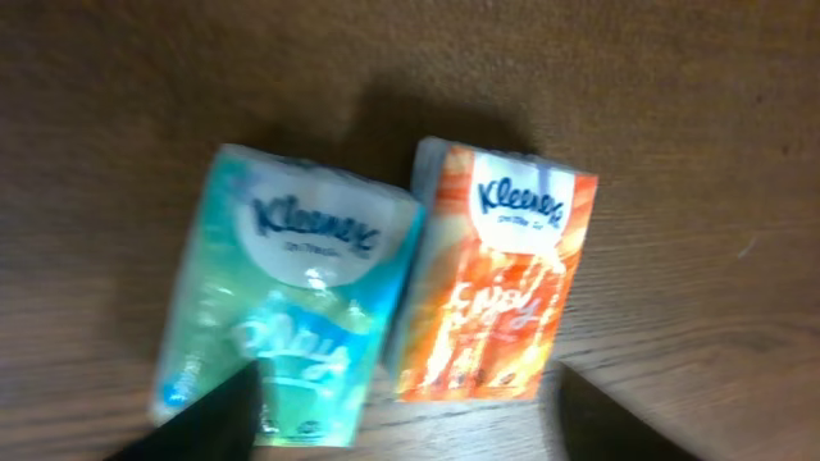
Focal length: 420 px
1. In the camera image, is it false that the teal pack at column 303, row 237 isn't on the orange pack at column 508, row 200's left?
yes
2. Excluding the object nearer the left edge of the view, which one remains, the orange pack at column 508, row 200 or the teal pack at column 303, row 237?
the orange pack
